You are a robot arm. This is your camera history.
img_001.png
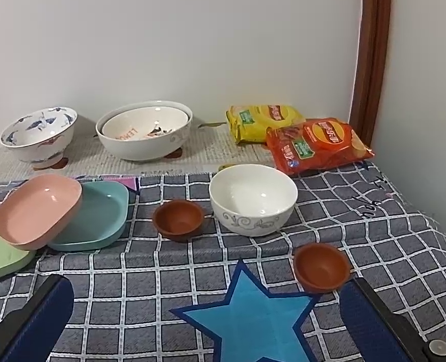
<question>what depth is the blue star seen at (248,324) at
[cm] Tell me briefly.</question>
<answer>Its depth is about 31.8 cm.</answer>
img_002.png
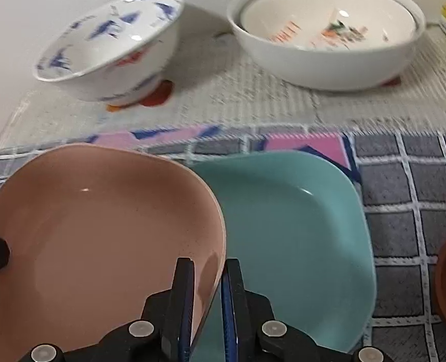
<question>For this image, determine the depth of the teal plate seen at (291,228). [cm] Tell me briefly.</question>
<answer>Somewhere near 20.5 cm.</answer>
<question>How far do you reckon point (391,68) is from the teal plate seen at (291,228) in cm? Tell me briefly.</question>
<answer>~15.7 cm</answer>
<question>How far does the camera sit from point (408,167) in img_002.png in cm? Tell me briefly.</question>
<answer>I'd say 20.5 cm.</answer>
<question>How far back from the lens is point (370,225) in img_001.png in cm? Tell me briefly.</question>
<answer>42.4 cm.</answer>
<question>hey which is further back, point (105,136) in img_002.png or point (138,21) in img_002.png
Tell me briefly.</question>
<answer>Point (138,21) in img_002.png is farther.</answer>
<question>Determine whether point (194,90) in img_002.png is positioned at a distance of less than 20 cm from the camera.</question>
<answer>no</answer>
